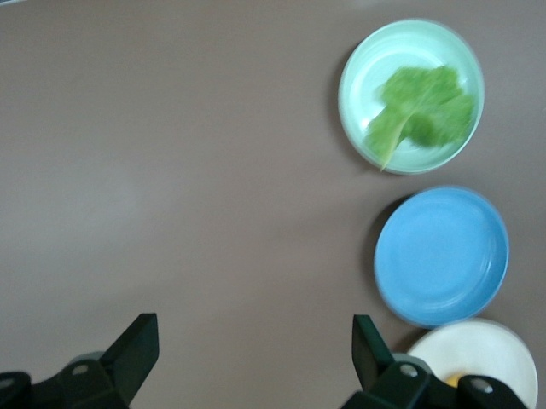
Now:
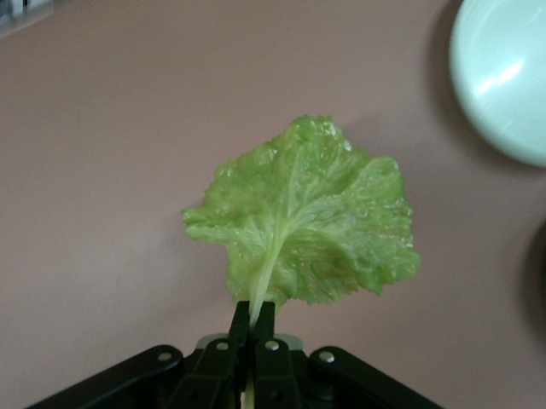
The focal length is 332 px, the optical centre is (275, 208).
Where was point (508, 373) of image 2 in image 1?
[347, 297]
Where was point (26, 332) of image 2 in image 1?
[20, 218]
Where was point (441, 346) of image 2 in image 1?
[307, 273]
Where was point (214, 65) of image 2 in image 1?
[186, 54]
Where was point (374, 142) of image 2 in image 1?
[287, 130]
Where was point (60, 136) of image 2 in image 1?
[66, 82]
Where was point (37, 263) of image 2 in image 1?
[35, 171]
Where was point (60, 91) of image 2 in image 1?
[69, 49]
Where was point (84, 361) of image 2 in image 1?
[60, 245]
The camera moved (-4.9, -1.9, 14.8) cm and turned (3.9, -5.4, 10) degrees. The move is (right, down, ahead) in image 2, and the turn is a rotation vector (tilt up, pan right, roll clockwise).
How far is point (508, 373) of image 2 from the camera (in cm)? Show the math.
Match in image 1: (347, 297)
Lens distortion: small
With the camera's turn undone = (347, 297) rotated by (-3.9, 5.4, -10) degrees = (399, 307)
Parallax in x = 399 - 508 = -109 px
Pixels from centre = 399 - 275 = 124 px
Depth = (focal length · move right - pixels from centre · move ahead) / parallax = (332 · (-4.9) - 124 · 14.8) / (-109) = (-1626.8 - 1835.2) / (-109) = -3462 / (-109) = 31.8 cm
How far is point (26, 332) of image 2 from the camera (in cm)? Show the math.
Match in image 1: (20, 218)
Lens distortion: small
With the camera's turn undone = (20, 218) rotated by (-3.9, 5.4, -10) degrees = (72, 278)
Parallax in y = 278 - 332 = -54 px
Pixels from centre = 278 - 208 = 70 px
Depth = (focal length · move down - pixels from centre · move ahead) / parallax = (332 · (-1.9) - 70 · 14.8) / (-54) = (-630.8 - 1036) / (-54) = -1666.8 / (-54) = 30.9 cm
